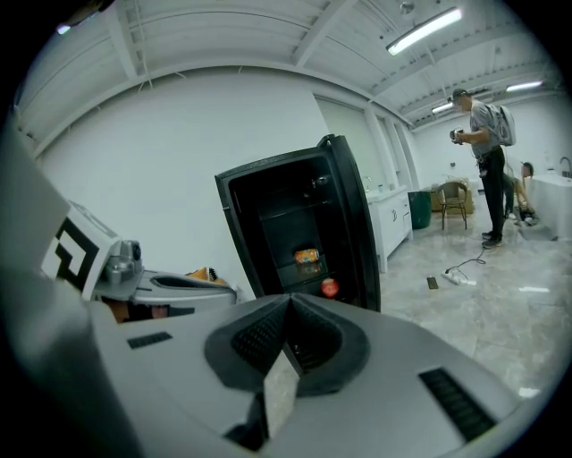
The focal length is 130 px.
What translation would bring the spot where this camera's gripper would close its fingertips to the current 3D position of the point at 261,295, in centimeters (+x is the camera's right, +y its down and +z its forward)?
(-8.5, 17.1, 29.3)

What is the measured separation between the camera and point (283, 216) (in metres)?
0.684

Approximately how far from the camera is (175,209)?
33.45 inches

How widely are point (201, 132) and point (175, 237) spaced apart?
897 mm

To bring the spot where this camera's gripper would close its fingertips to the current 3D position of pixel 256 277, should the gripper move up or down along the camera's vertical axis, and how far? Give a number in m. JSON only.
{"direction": "down", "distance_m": 0.108}

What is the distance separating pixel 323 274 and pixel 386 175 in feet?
9.383

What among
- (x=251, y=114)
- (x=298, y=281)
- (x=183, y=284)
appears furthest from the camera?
(x=251, y=114)

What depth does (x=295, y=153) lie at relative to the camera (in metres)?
0.375

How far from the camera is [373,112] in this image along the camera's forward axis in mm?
2143

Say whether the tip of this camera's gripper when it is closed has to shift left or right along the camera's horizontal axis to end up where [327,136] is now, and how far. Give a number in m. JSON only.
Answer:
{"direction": "right", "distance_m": 0.114}

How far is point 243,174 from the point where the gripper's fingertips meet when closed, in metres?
0.350

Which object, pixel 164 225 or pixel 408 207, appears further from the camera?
pixel 408 207

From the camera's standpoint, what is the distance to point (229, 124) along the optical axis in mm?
1001

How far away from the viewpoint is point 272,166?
37.0 centimetres

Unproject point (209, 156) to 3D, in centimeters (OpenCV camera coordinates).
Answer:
(-66.0, -56.3, 94.6)

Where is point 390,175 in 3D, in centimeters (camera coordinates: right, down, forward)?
(207.8, -103.6, 234.7)

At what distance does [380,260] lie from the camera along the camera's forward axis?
3.974 feet

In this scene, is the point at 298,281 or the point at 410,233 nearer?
the point at 298,281

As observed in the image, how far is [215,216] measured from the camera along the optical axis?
0.976 metres

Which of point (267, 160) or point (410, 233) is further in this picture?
point (410, 233)

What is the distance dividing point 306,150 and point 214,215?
881 millimetres

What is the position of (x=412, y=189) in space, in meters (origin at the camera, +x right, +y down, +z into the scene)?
(3.056, -0.911, 2.639)

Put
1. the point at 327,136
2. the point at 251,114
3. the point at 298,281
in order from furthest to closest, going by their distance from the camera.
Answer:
the point at 251,114
the point at 298,281
the point at 327,136

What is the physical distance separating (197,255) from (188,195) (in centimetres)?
47.1

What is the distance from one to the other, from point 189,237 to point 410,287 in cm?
181.7

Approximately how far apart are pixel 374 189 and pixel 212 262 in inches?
88.59

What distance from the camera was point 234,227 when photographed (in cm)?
38.0
